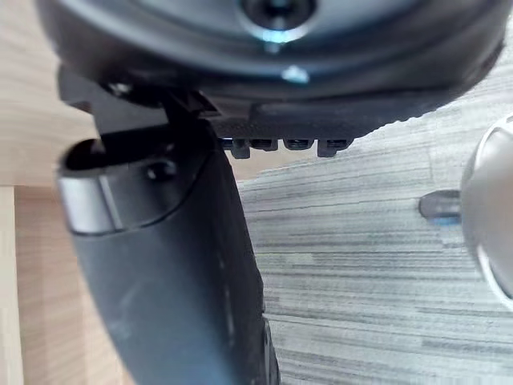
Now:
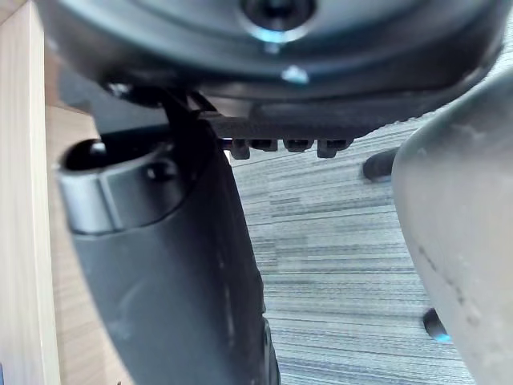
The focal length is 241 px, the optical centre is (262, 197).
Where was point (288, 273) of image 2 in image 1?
hidden
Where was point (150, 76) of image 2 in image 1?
on the gripper
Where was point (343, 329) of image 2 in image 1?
out of view
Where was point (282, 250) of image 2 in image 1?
hidden
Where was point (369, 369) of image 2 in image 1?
out of view
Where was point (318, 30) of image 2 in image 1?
on the gripper
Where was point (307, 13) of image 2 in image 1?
on the gripper
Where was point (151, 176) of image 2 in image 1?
on the gripper
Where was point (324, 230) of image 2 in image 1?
[297, 329]
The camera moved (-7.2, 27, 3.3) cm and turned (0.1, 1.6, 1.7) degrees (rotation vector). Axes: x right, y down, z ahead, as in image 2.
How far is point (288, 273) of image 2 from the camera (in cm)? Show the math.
Same point in image 1: hidden, so can't triangulate
Depth by eye ~ 66.7 cm
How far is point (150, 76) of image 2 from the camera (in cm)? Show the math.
Same point in image 1: it moves with the camera, so can't triangulate
Depth by eye ~ 4.9 cm
